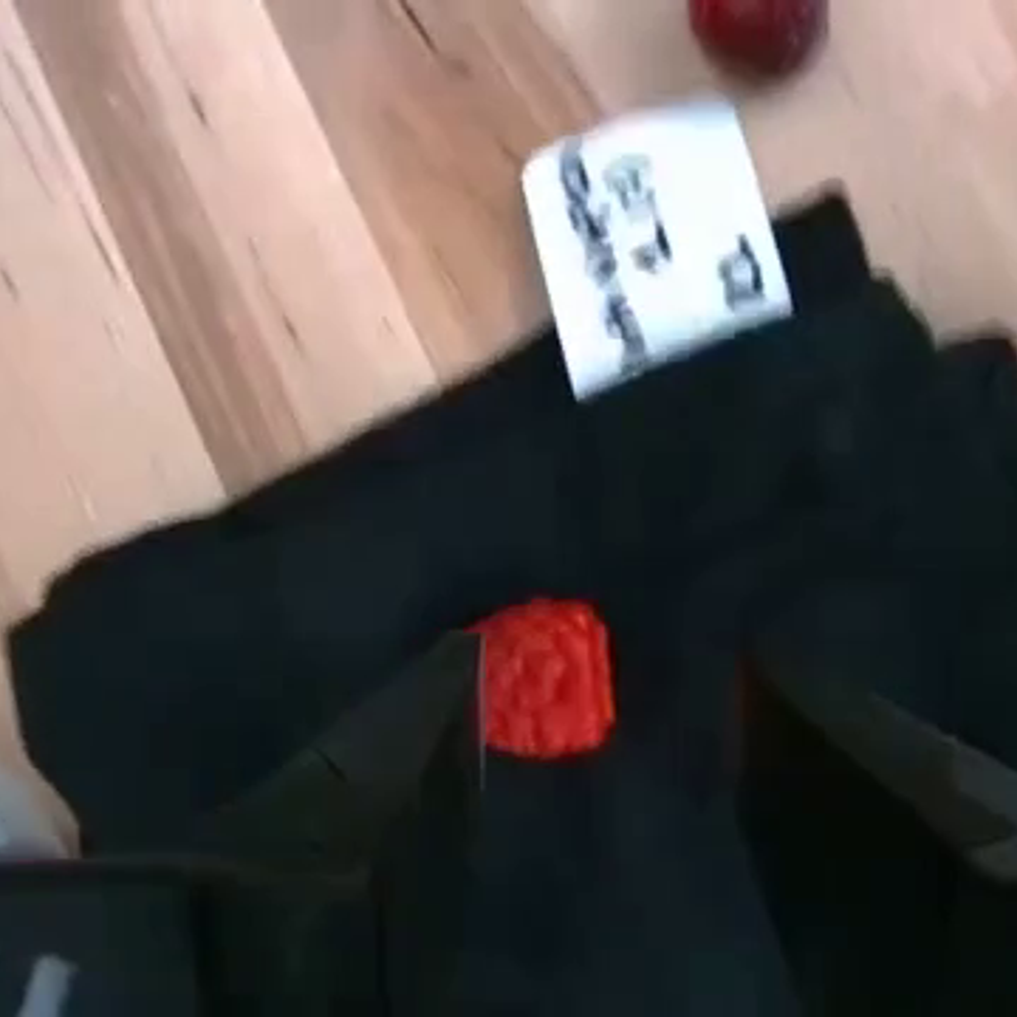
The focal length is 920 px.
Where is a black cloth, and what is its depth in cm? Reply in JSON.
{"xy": [806, 504], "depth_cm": 13.4}
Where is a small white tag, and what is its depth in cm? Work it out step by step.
Pixel: (662, 266)
Endpoints: (545, 275), (762, 212)
Size in the image = √((762 - 545)² + (275 - 212)²) = 226 px
Real size ≈ 3.4 cm
Distance = focal length × real size / size in the image = 920 × 3.4 / 226 = 13.8 cm
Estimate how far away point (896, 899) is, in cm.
6.5
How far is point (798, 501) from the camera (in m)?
0.134
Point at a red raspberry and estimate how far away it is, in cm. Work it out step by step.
Pixel: (549, 696)
Endpoints: (536, 600), (553, 754)
Size in the image = √((553 - 536)² + (754 - 600)²) = 155 px
Real size ≈ 2.2 cm
Distance = focal length × real size / size in the image = 920 × 2.2 / 155 = 13.1 cm
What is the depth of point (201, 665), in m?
0.136
